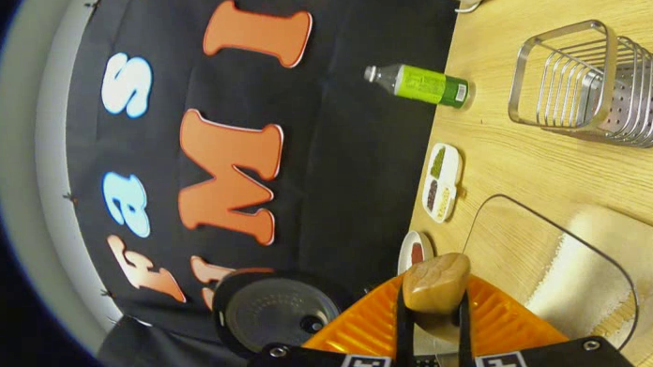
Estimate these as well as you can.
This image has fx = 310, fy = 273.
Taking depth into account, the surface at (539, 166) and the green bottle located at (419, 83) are 0.283 m apart.
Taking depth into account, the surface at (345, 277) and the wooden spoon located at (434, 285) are 0.890 m apart.
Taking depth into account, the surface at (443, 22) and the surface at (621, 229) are 0.759 m apart.
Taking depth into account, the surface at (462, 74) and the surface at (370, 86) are 0.254 m apart.
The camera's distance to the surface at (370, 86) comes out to 0.739 m.
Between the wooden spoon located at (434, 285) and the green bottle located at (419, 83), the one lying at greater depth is the green bottle.
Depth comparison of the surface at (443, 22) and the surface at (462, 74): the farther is the surface at (443, 22).
